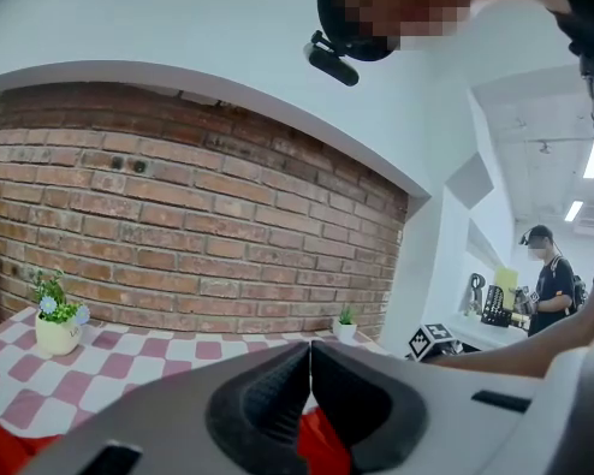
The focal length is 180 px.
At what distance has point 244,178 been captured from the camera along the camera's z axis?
1.706ft

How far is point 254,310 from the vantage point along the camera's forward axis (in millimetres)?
544

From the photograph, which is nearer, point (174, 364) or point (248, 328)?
point (174, 364)

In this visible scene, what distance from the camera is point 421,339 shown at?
12.23 inches

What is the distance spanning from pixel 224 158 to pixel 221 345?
53.3cm

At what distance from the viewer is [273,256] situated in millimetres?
568

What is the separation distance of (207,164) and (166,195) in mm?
140

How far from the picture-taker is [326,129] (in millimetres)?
497

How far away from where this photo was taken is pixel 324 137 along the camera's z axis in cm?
54.3

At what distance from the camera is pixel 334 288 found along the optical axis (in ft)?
2.215

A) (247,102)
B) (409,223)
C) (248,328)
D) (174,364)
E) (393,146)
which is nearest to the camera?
(174,364)

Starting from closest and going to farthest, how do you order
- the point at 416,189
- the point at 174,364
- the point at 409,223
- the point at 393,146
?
the point at 174,364, the point at 393,146, the point at 416,189, the point at 409,223

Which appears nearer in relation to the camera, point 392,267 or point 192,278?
point 192,278

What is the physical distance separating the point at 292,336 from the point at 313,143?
68.0cm

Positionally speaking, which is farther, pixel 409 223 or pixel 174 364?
pixel 409 223

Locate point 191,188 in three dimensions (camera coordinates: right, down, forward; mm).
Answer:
(-288, -138, 459)

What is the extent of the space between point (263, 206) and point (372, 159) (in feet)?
1.353

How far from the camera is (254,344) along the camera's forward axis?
48.0 cm

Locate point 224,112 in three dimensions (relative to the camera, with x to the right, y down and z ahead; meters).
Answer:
(-0.219, -0.377, 0.477)

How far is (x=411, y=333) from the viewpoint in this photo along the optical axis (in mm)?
666

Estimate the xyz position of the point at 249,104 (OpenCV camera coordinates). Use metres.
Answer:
(-0.132, -0.365, 0.436)

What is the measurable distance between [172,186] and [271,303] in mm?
455

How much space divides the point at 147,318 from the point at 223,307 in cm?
22.8
